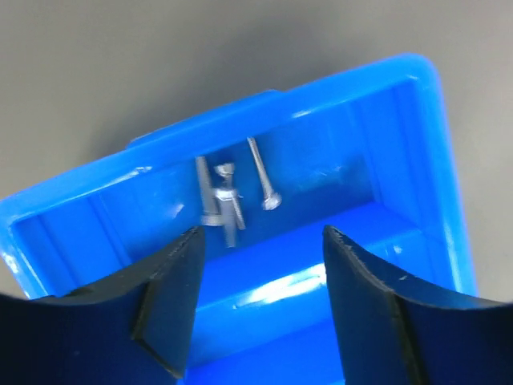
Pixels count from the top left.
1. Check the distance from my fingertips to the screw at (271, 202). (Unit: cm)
6.8
